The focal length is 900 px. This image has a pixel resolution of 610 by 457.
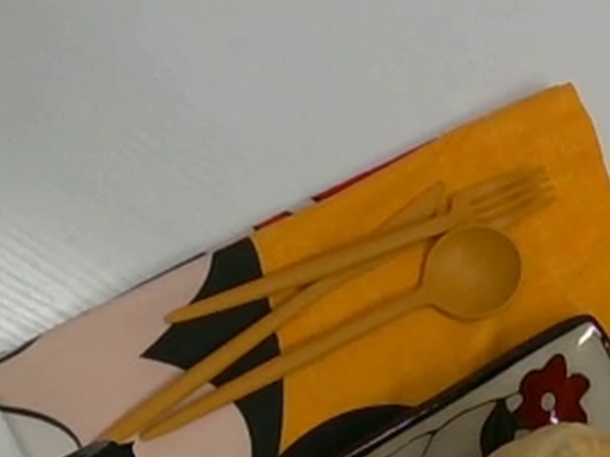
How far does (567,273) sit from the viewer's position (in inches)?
15.88

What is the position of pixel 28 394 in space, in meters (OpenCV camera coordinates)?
(-0.101, 0.061, 0.336)

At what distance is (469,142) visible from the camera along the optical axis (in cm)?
40.4

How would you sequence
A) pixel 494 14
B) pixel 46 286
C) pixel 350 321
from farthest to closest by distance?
pixel 494 14, pixel 350 321, pixel 46 286

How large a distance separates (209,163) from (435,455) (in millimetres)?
151

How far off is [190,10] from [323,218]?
0.101 meters

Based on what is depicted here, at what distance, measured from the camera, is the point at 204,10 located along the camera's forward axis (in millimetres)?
395

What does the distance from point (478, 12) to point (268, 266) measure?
0.535 feet

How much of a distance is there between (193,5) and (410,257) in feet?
0.451

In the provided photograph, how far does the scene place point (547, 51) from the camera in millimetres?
435

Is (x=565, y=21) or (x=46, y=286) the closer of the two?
(x=46, y=286)

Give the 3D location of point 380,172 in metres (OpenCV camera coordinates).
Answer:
(0.033, -0.023, 0.392)

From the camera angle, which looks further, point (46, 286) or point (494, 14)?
point (494, 14)

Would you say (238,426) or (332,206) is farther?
(332,206)

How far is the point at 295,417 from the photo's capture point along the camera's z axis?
360 mm

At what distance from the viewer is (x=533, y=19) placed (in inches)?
17.21

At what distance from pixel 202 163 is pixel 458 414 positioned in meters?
0.147

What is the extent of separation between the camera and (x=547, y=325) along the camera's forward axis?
395 mm

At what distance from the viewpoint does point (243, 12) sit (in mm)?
400

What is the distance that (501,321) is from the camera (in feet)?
1.279

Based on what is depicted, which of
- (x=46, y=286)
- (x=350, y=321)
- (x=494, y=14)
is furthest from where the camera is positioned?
(x=494, y=14)

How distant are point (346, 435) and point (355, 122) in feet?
0.446

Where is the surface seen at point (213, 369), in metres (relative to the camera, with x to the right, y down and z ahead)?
(-0.035, 0.055, 0.354)
